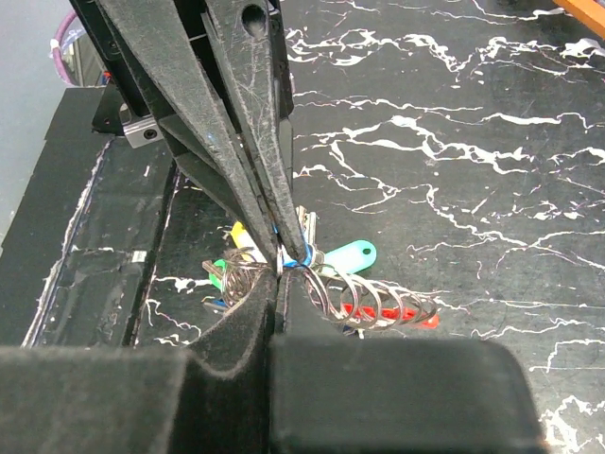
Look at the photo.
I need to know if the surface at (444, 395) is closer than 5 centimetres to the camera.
Yes.

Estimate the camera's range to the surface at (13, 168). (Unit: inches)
13.8 inches or so.

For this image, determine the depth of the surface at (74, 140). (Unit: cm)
It's about 36.1 centimetres away.

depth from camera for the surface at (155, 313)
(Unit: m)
Looks like 0.284 metres.

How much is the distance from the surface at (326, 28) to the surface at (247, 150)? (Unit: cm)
My estimate is 32.5 centimetres.

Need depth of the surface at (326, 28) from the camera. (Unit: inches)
16.2 inches from the camera.

